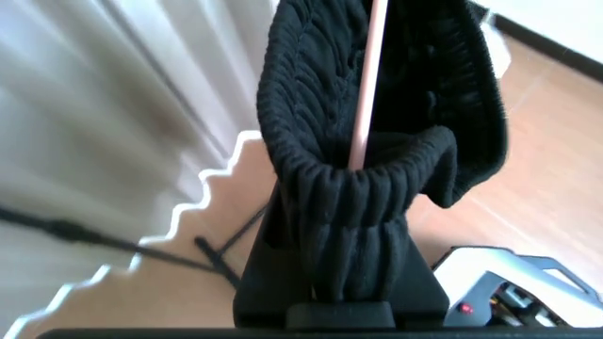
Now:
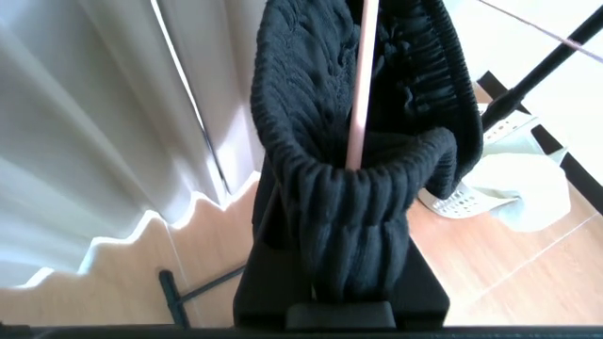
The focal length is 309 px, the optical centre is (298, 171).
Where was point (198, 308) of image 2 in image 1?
[234, 255]
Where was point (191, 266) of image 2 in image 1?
[218, 226]
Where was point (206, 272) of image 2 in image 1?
[232, 227]
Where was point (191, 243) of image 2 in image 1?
[212, 209]
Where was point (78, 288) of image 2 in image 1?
[134, 272]
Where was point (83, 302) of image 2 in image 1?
[142, 281]
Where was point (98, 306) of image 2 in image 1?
[154, 280]
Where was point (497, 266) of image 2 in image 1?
hidden
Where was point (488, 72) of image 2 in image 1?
out of view
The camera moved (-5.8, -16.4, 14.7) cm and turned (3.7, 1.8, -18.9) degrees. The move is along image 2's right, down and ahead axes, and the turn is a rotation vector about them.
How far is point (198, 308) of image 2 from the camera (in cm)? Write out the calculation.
Match in image 1: (234, 255)
Lens distortion: small
With the camera's turn undone = (234, 255) rotated by (-3.7, -1.8, 18.9) degrees = (195, 250)
Disparity in y = 250 - 308 = -58 px
Pixels from centre = 250 - 171 = 79 px
Depth = (focal length * move down - pixels from centre * move ahead) / disparity = (309 * (-16.4) - 79 * 14.7) / (-58) = (-5067.6 - 1161.3) / (-58) = -6228.9 / (-58) = 107.4 cm
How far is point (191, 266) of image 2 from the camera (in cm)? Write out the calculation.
Match in image 1: (218, 226)
Lens distortion: small
With the camera's turn undone = (218, 226) rotated by (-3.7, -1.8, 18.9) degrees = (190, 216)
Disparity in y = 216 - 266 = -50 px
Pixels from centre = 216 - 171 = 45 px
Depth = (focal length * move down - pixels from centre * move ahead) / disparity = (309 * (-16.4) - 45 * 14.7) / (-50) = (-5067.6 - 661.5) / (-50) = -5729.1 / (-50) = 114.6 cm
